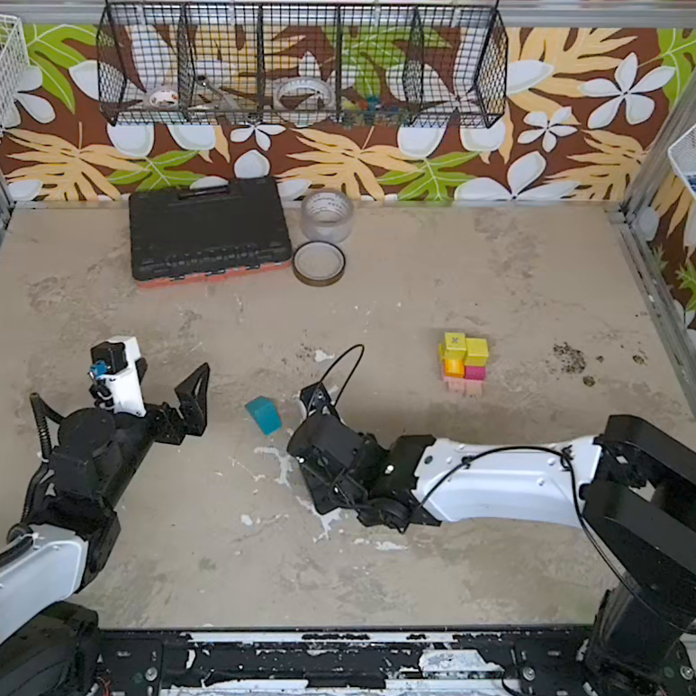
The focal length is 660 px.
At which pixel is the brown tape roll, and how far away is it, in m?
(320, 263), 1.142 m
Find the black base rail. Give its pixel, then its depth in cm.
(546, 667), 75.8 cm
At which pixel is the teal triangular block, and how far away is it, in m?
(266, 413), 0.960 m
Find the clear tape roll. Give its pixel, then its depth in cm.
(327, 214), 121.2 cm
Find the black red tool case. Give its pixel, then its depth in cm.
(191, 233), 113.0 cm
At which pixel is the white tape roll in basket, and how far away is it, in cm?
(300, 93), 100.8 cm
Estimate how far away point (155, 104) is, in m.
0.970
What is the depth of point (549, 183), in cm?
123.6
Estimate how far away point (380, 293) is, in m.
1.110
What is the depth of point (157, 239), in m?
1.110
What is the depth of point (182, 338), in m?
1.046
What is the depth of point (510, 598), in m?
0.811
